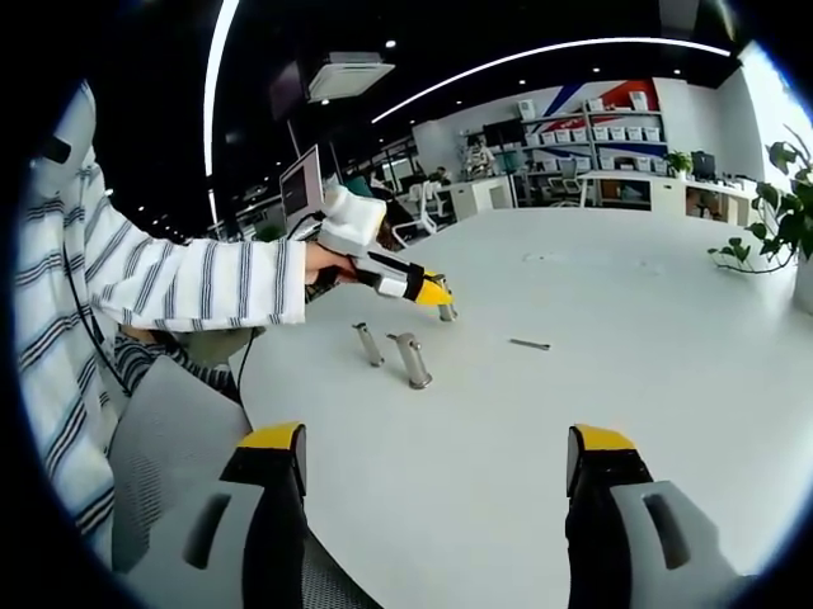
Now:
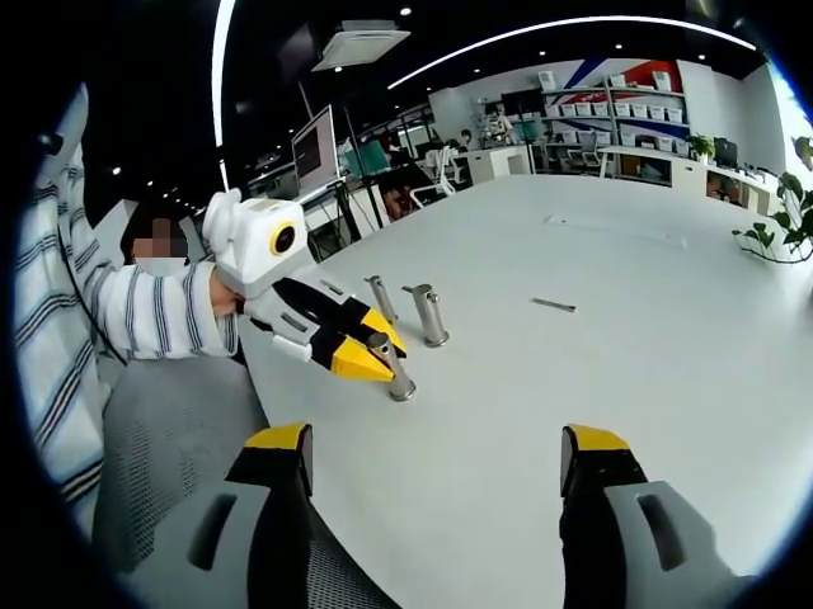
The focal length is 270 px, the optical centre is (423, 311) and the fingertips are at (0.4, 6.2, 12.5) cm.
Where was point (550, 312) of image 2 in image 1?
[527, 352]
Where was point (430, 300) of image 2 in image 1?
[412, 347]
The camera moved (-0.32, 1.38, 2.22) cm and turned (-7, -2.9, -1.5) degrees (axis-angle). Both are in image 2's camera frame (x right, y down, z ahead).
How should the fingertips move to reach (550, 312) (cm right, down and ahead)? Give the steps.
Match in image 1: (527, 352)
Lens distortion: too large to triangulate
Depth by eye: about 27.1 cm
Right of the camera: about 13.8 cm
Down from the camera: about 0.2 cm
From the fingertips = (right, down, depth) - fingertips = (13.8, 0.2, 27.1) - (0.4, 6.2, 12.5) = (13.4, -6.0, 14.6) cm
Between the fingers? no
